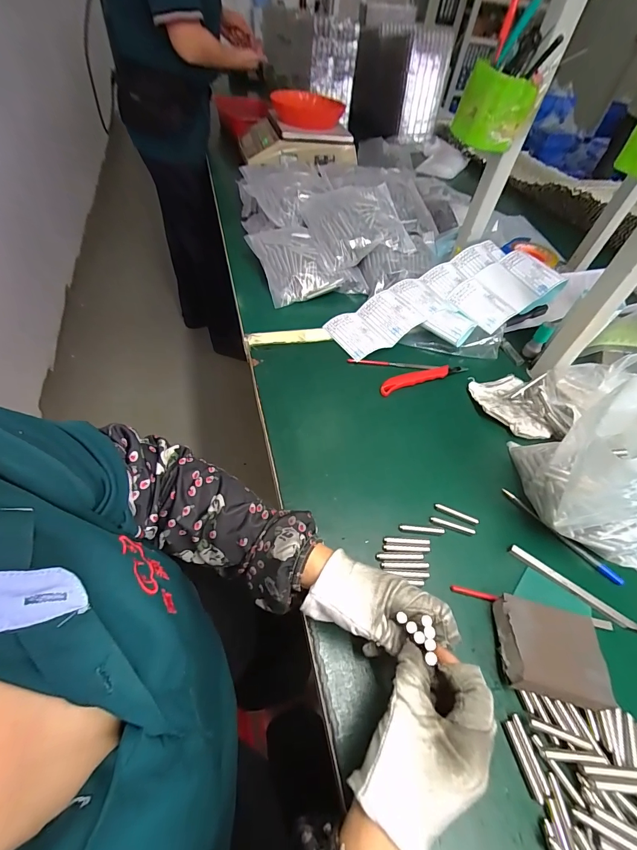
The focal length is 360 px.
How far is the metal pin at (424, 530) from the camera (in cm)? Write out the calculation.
Opposite edges: (398, 528), (444, 532)
Actual span parallel to the image plane ≈ 5.1 cm
Span in pixels = √((444 − 398)² + (532 − 528)²) = 46 px
Depth = focal length × actual span ÷ span in pixels = 360 × 5.1 ÷ 46 = 39.9 cm
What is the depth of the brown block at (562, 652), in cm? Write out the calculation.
Opposite edges: (493, 603), (616, 705)
Actual span parallel to the image plane ≈ 14.2 cm
Span in pixels = √((616 − 493)² + (705 − 603)²) = 160 px
Depth = focal length × actual span ÷ span in pixels = 360 × 14.2 ÷ 160 = 31.9 cm
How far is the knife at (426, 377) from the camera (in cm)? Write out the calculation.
Opposite edges: (380, 393), (459, 367)
Actual span parallel to the image plane ≈ 12.6 cm
Span in pixels = √((459 − 380)² + (393 − 367)²) = 83 px
Depth = focal length × actual span ÷ span in pixels = 360 × 12.6 ÷ 83 = 54.7 cm
